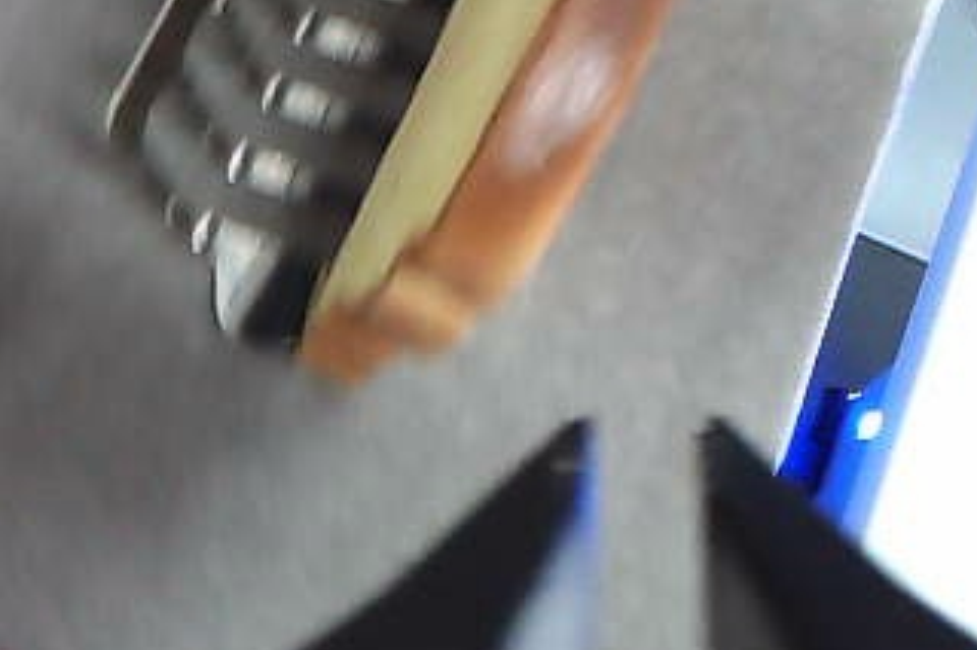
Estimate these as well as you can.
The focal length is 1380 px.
tool-frame move to the bread ... 1.5 centimeters left / 2.0 centimeters up / 10.0 centimeters forward
